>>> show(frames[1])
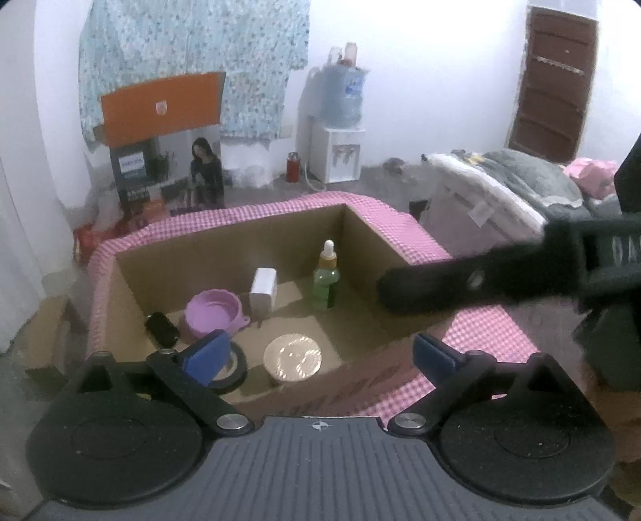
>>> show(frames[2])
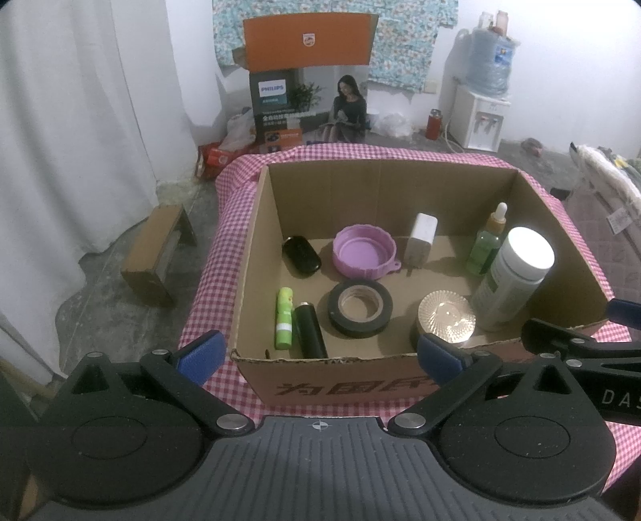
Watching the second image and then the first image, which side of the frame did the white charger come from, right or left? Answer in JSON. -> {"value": "right"}
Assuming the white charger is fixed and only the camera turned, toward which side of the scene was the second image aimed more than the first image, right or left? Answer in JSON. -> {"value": "left"}
